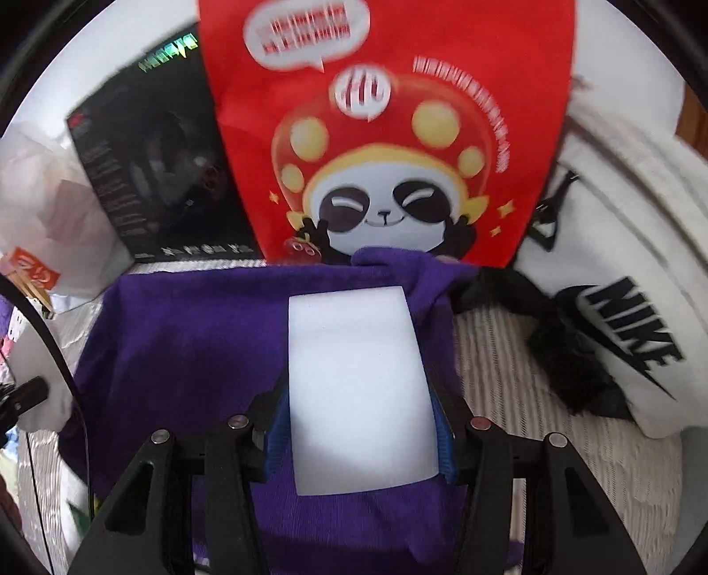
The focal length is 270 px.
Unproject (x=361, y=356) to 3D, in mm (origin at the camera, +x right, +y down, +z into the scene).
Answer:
(1, 20, 96)

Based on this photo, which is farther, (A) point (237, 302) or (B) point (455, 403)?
(A) point (237, 302)

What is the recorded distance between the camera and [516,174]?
14.5cm

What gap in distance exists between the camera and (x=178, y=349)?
0.193m

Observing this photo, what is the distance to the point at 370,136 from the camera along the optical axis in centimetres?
14.4

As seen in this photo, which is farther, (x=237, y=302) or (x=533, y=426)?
(x=237, y=302)

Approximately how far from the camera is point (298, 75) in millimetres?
117

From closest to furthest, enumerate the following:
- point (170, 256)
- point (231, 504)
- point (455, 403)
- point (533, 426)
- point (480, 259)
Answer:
point (231, 504) → point (455, 403) → point (533, 426) → point (480, 259) → point (170, 256)

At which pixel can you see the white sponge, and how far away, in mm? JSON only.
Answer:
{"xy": [359, 385], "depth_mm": 91}

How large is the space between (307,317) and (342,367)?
25 mm

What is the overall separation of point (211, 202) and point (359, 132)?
14.5 centimetres

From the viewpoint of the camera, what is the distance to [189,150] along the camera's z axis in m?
0.160

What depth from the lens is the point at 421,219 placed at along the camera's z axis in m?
0.184

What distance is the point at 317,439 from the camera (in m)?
0.082

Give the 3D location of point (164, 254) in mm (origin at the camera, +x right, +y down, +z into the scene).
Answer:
(-231, -54, 257)

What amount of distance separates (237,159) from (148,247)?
188 millimetres

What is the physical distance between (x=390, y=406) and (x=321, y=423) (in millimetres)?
24

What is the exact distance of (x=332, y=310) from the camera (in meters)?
0.107
